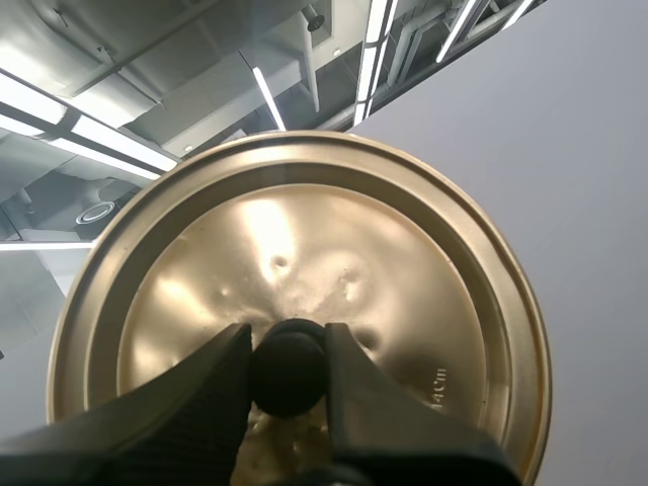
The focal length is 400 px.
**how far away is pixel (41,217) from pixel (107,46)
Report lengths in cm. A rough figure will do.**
145

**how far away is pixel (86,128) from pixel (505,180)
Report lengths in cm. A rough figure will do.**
132

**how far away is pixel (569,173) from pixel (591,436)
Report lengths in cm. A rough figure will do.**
27

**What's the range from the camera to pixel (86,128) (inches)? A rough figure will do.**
50

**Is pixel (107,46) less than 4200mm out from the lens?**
yes

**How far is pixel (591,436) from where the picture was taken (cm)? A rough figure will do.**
39

